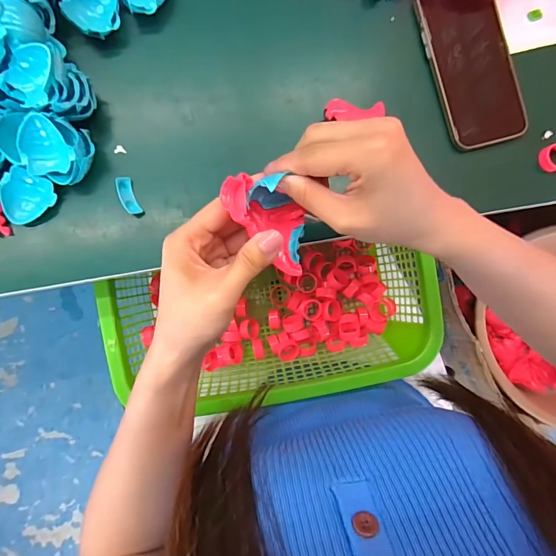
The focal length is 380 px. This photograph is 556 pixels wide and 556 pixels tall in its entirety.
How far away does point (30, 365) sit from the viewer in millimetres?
1029

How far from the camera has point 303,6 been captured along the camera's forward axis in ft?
1.186

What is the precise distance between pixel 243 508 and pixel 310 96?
33.6 centimetres

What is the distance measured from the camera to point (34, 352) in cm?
103.5

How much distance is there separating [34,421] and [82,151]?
99.2cm

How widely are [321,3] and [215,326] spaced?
1.076ft

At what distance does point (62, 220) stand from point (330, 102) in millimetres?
263

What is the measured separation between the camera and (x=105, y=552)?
29.6 centimetres

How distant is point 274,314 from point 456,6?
37.9cm

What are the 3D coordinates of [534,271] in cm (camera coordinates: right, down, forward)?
(18.6, -0.5, 27.2)

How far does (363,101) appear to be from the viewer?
0.359 meters

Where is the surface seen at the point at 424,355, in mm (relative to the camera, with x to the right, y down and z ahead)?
(154, 81, 396)

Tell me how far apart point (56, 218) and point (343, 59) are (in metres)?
0.303

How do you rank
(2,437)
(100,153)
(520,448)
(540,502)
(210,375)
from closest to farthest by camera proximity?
1. (540,502)
2. (520,448)
3. (100,153)
4. (210,375)
5. (2,437)

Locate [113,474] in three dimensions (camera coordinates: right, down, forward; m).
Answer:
(-0.127, 0.152, 0.297)

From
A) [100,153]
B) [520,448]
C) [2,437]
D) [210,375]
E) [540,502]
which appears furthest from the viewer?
[2,437]

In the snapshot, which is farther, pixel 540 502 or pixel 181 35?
pixel 181 35

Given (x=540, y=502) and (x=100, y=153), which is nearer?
(x=540, y=502)

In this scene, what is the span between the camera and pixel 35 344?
3.376ft

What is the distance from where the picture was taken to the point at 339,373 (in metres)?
0.415

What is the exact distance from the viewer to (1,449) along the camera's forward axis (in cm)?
102.0

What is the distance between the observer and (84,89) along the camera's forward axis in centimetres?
30.4

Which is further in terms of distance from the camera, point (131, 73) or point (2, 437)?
point (2, 437)
